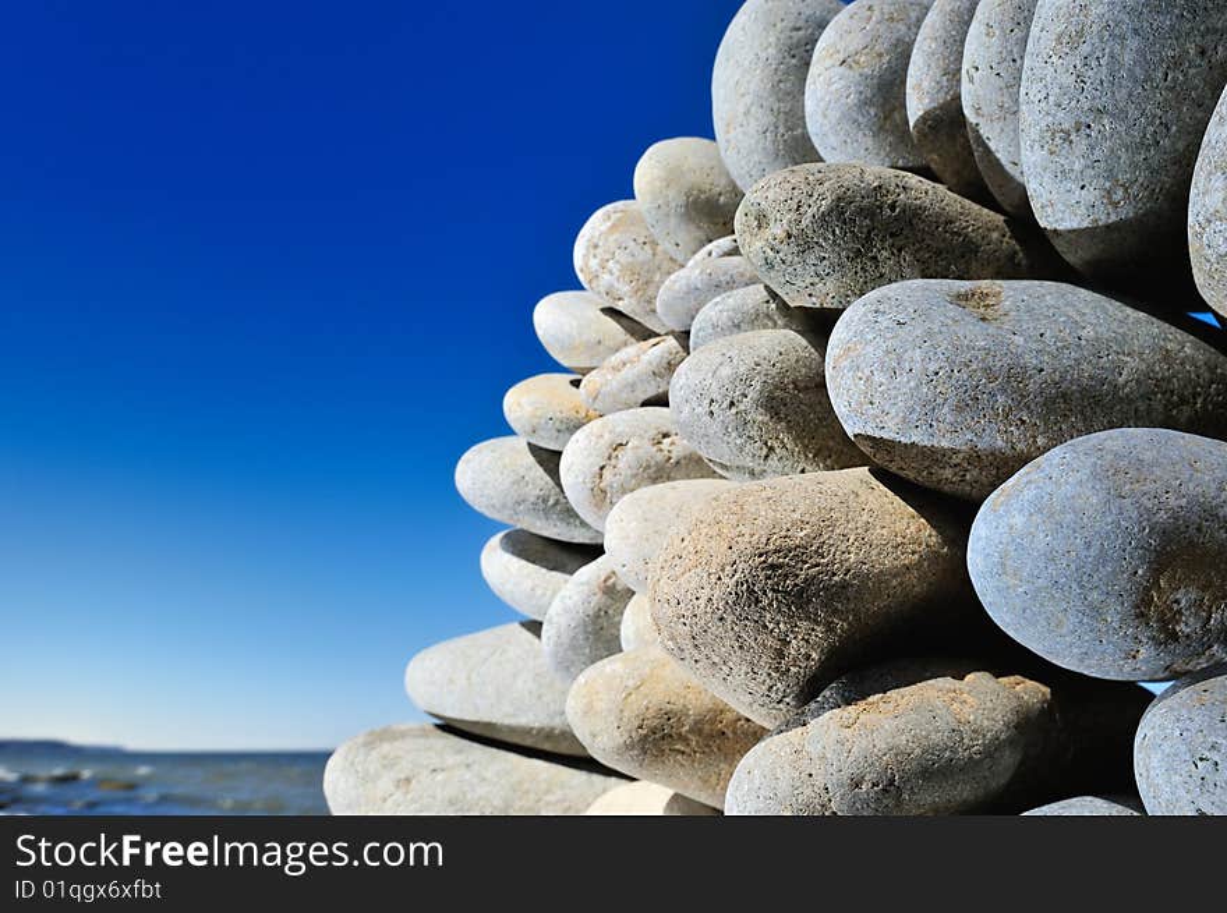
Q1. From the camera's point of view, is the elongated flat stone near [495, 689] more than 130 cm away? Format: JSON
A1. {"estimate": false}

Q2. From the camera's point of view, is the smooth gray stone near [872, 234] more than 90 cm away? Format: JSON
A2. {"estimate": false}

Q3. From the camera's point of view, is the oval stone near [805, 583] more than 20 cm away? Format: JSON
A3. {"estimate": true}

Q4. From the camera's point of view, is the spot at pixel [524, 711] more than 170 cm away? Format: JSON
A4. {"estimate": false}

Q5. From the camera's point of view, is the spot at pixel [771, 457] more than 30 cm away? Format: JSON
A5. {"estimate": true}

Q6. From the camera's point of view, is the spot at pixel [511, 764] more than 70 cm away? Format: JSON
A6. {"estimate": true}

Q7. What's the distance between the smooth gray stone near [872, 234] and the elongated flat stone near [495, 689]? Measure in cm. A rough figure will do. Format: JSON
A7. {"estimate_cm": 38}

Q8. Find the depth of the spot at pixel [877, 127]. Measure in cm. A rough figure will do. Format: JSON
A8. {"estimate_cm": 72}

